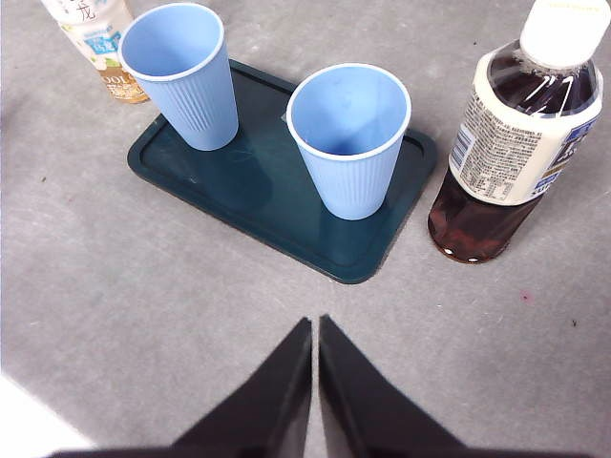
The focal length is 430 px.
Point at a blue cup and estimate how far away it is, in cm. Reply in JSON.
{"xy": [173, 48], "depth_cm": 37.4}
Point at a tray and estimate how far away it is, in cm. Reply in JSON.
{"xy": [253, 183], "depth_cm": 39.9}
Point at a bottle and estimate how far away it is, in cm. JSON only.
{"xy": [536, 104], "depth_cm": 19.3}
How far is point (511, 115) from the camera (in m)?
0.198
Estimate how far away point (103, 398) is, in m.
0.331
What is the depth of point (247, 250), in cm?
37.4
